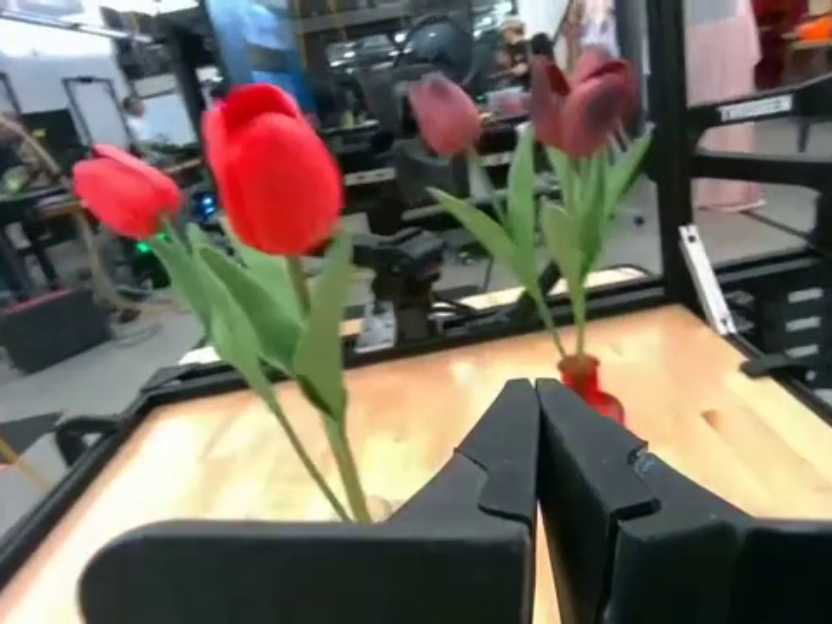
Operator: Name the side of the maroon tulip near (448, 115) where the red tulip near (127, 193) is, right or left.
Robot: left
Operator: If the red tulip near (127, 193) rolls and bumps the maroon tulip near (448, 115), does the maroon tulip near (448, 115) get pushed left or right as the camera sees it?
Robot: right
